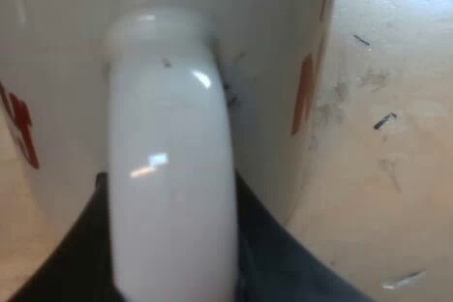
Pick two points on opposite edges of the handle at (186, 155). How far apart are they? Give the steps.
True size ≈ 1.7 cm
Edge pixels: (108, 156), (231, 155)
Size in pixels = sqrt((231 - 108)^2 + (156 - 155)^2) = 123 px
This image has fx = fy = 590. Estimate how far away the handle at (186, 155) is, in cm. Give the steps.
Depth = focal length * true size / size in pixels = 590 * 1.7 / 123 = 8.2 cm
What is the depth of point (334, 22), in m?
0.23
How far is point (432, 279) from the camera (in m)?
0.16
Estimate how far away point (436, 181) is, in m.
0.18
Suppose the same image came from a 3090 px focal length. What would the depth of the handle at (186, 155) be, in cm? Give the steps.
Depth = focal length * true size / size in pixels = 3090 * 1.7 / 123 = 42.7 cm
